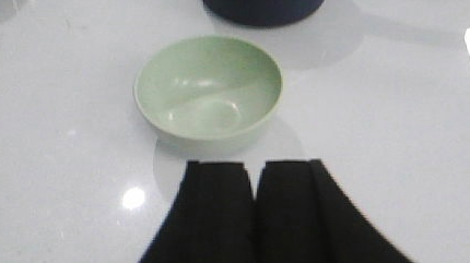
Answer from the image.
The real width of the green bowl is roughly one hundred thirty-one millimetres.
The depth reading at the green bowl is five hundred fifty-eight millimetres.
